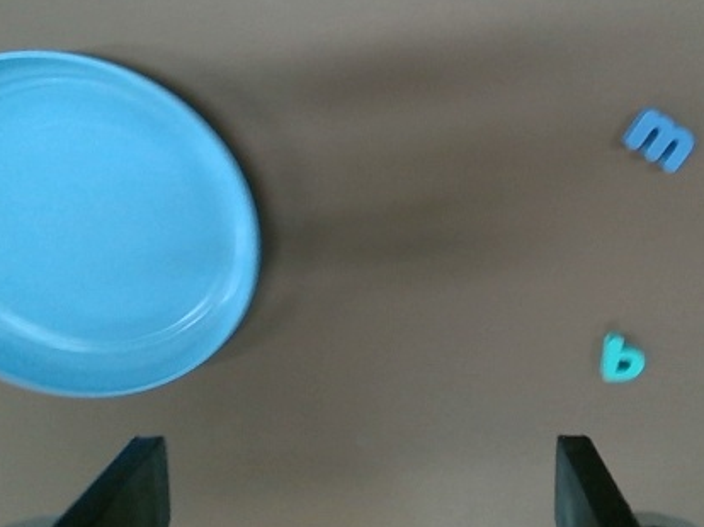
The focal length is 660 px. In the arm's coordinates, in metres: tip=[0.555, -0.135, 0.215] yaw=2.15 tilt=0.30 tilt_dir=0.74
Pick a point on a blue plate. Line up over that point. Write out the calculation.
Blue plate: pixel (62, 220)
Going straight down, the gripper lands at: (365, 165)
Gap right in the picture ≈ -0.169 m
Gap up in the picture ≈ -0.023 m
Picture right, in the arm's axes = (cos(yaw), sin(yaw)) = (cos(2.15), sin(2.15)) = (-0.547, 0.837)
Picture up, in the arm's axes = (-sin(yaw), cos(yaw)) = (-0.837, -0.547)
Move = gap right × picture right + gap up × picture up = -0.169 × (-0.547, 0.837) + (-0.023) × (-0.837, -0.547) = (0.112, -0.129) m
Target = tip + move = (0.555, -0.135) + (0.112, -0.129) = (0.667, -0.264) m
Length of the move = √(0.112² + (-0.129)²) = 0.171 m
Lined up before the move (within 0.02 m)? 0.171 ≥ 0.02, so no
